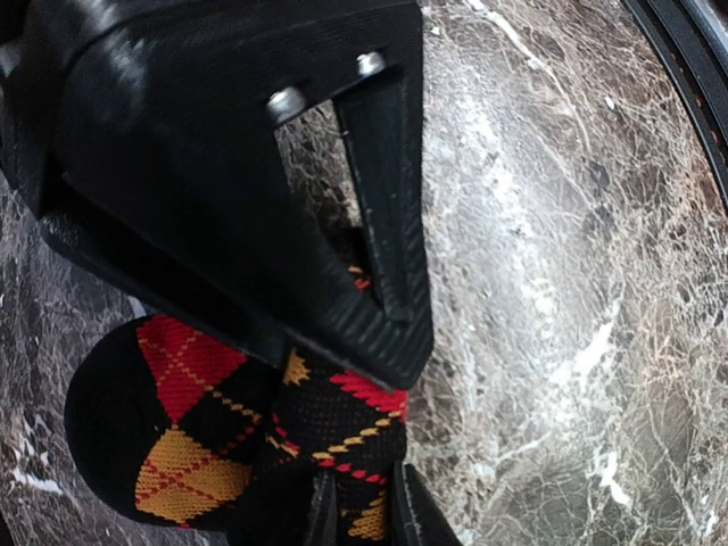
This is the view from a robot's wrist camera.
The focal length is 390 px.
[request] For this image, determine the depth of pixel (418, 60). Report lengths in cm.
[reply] About 6.5 centimetres
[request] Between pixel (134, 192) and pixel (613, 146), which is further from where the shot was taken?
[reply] Pixel (613, 146)
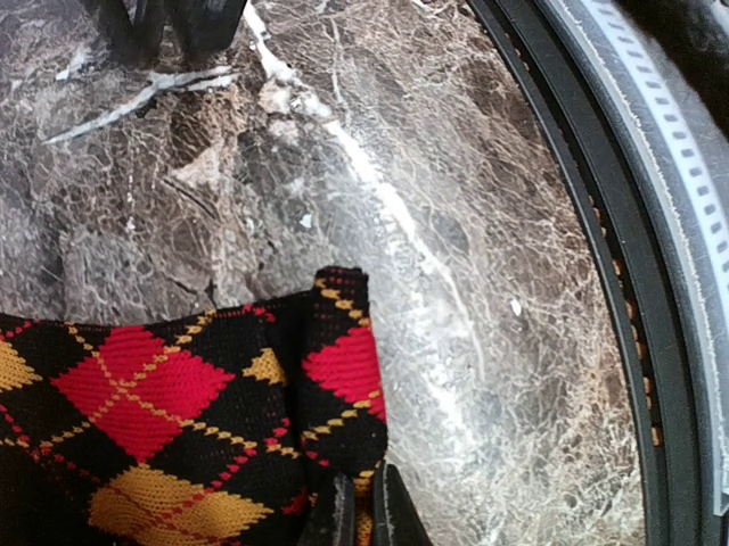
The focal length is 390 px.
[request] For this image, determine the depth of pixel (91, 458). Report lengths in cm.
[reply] About 7.8 centimetres
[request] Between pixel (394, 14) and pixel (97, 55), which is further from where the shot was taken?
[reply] Pixel (394, 14)
